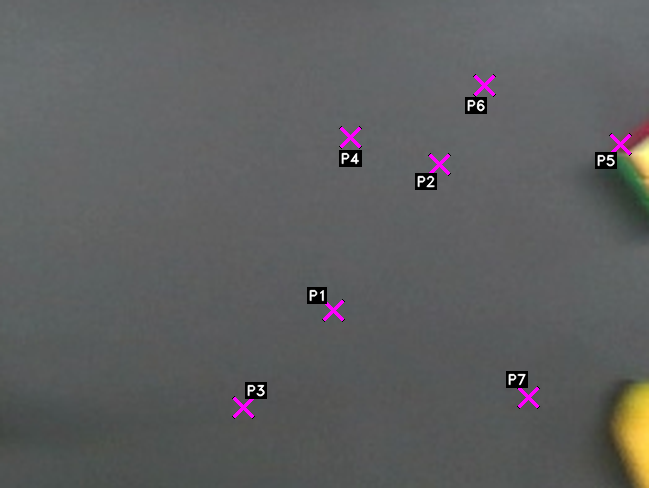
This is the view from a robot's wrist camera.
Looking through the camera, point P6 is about 56.8 centimetres away.
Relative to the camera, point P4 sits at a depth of 57.5 centimetres.
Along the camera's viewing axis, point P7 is 59.1 centimetres out.
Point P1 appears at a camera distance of 58.8 centimetres.
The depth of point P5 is 56.9 centimetres.
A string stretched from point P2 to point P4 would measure 5.6 centimetres.
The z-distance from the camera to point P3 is 59.8 centimetres.
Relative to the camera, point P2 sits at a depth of 57.5 centimetres.
